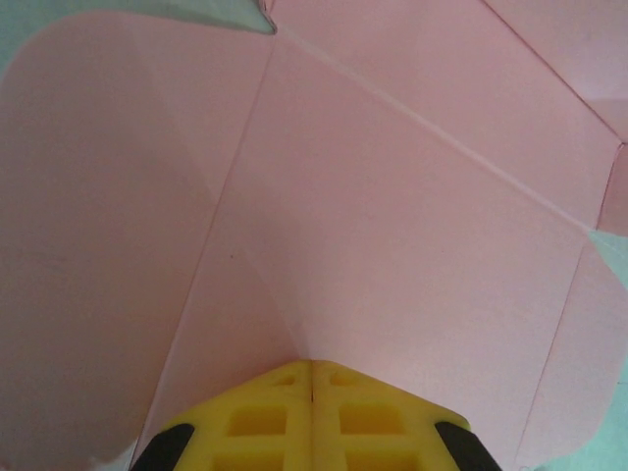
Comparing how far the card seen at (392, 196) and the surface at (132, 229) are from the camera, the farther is the card seen at (392, 196).
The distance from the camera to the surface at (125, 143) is 2.7 inches.
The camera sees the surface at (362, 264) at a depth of 3.7 inches.
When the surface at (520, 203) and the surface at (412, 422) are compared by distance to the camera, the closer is the surface at (412, 422).
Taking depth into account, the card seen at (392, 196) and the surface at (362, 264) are 0.7 inches apart.
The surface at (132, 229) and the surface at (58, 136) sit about 0.7 inches from each other.
